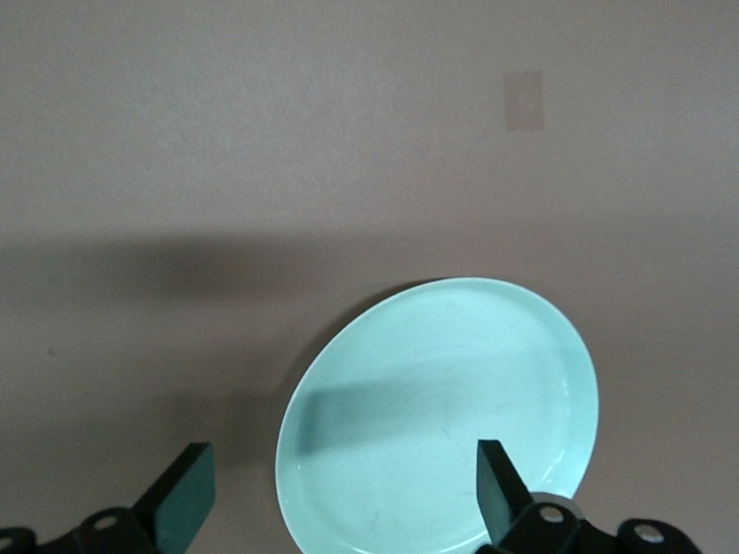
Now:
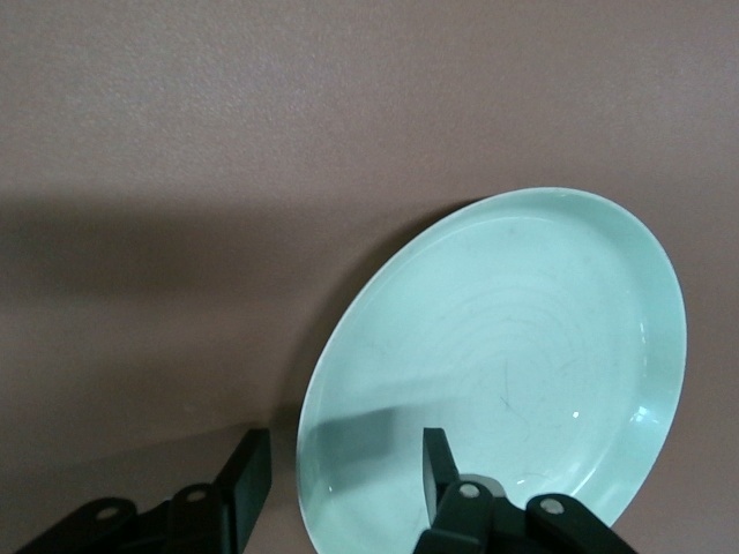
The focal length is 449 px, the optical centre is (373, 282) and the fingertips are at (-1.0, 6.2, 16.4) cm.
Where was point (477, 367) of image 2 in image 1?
[421, 404]
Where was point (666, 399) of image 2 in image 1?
[585, 442]
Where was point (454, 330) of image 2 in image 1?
[403, 376]
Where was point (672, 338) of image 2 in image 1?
[588, 394]
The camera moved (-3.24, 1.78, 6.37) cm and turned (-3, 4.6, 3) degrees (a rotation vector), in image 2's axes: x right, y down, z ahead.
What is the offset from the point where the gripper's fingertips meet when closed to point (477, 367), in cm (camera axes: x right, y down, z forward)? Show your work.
Match in image 1: (421, 404)
Lens distortion: small
Without the rotation = (421, 404) rotated by (3, -4.6, -3) degrees = (390, 377)
Shift in x = 390 - 477 = -87 px
Pixels from centre = 390 - 373 = 17 px
Depth = (focal length · move right - pixels from centre · move ahead) / shift = (449 · (-3.24) - 17 · 6.37) / (-87) = (-1454.76 - 108.29) / (-87) = -1563.05 / (-87) = 18.0 cm
Right of the camera = (x - centre x) · depth / focal length = (477 - 373) · 18.0 / 449 = 4.2 cm
Down from the camera = (y - centre y) · depth / focal length = (367 - 282) · 18.0 / 449 = 3.4 cm
Offset = (right, down, depth) - fingertips = (4.2, 3.4, 18.0) - (-1.0, 6.2, 16.4) = (5.2, -2.8, 1.6) cm
Is that point where the fingertips would close? no
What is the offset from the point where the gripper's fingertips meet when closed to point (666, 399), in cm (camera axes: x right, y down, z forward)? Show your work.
Match in image 1: (585, 442)
Lens distortion: small
Without the rotation = (585, 442) rotated by (3, -4.6, -3) degrees = (546, 401)
Shift in x = 546 - 666 = -120 px
Pixels from centre = 546 - 373 = 173 px
Depth = (focal length · move right - pixels from centre · move ahead) / shift = (449 · (-3.24) - 173 · 6.37) / (-120) = (-1454.76 - 1102.01) / (-120) = -2556.77 / (-120) = 21.3 cm
Right of the camera ≈ 14.1 cm
Down from the camera ≈ 5.6 cm
Offset = (right, down, depth) - fingertips = (14.1, 5.6, 21.3) - (-1.0, 6.2, 16.4) = (15.1, -0.6, 4.9) cm
Is that point where the fingertips would close? no
